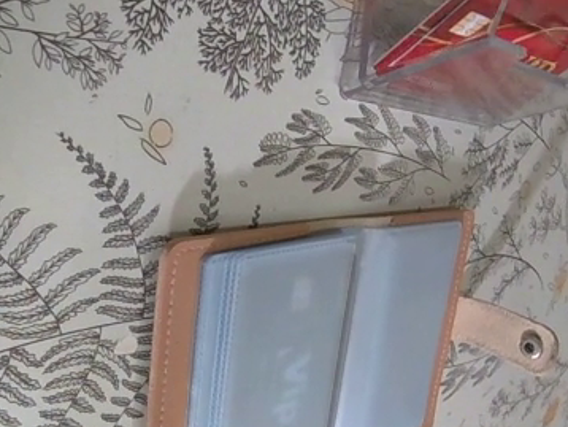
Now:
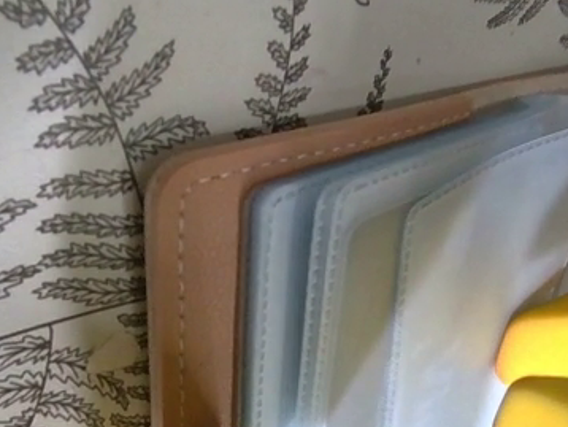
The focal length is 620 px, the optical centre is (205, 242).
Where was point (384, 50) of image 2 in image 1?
[256, 205]
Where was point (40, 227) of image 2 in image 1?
[101, 281]
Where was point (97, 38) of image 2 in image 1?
[129, 204]
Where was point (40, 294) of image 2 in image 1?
[97, 311]
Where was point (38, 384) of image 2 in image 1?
[92, 356]
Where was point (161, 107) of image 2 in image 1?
[153, 231]
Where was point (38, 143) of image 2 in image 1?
[104, 245]
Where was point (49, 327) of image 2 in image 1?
[99, 328]
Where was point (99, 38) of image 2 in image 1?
[129, 204]
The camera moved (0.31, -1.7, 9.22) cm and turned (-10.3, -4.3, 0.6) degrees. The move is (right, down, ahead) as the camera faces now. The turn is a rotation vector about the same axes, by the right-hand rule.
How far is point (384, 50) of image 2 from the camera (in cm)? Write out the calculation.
Same point in image 1: (256, 205)
Lens distortion: small
Without the rotation = (256, 205) rotated by (10.3, 4.3, -0.6) degrees = (304, 89)
Parallax in x = 304 - 384 = -80 px
Pixels from centre = 304 - 205 = 99 px
Depth = (focal length * move right - pixels from centre * move ahead) / parallax = (620 * 0.31 - 99 * 9.22) / (-80) = (192.2 - 912.78) / (-80) = -720.58 / (-80) = 9.0 cm
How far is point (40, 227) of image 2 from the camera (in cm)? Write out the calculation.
Same point in image 1: (101, 281)
Lens distortion: small
Without the rotation = (101, 281) rotated by (10.3, 4.3, -0.6) degrees = (148, 170)
Parallax in x = 148 - 40 = 108 px
Pixels from centre = 148 - 205 = -57 px
Depth = (focal length * move right - pixels from centre * move ahead) / parallax = (620 * 0.31 - (-57) * 9.22) / 108 = (192.2 - (-525.54)) / 108 = 717.74 / 108 = 6.6 cm
